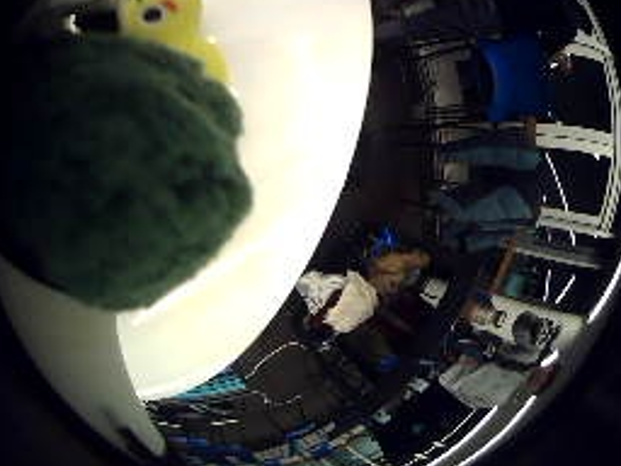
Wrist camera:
Q1. So how far is the surface at <365, 222> from the surface at <318, 292>?
(1) 104 inches (2) 40 inches (3) 25 inches (4) 65 inches
A1. (3) 25 inches

Q2. What's the distance between the surface at <204, 280> and the surface at <333, 326>?
(1) 41 inches (2) 86 inches
A2. (1) 41 inches

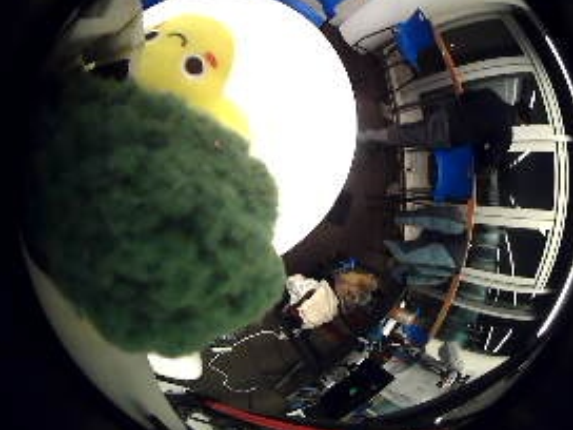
Q3. So how far is the surface at <285, 163> from the surface at <397, 83>?
(1) 63 inches (2) 117 inches (3) 18 inches (4) 33 inches
A3. (2) 117 inches

Q4. What's the distance between the surface at <306, 327> and the surface at <253, 146>?
(1) 33 inches (2) 58 inches
A4. (2) 58 inches

